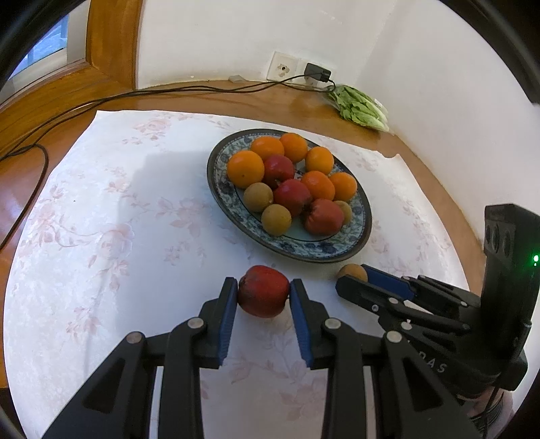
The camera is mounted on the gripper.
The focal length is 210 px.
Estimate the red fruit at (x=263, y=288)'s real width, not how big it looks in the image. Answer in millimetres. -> Looks like 28mm.
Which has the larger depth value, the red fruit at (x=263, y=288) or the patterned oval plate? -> The patterned oval plate is farther.
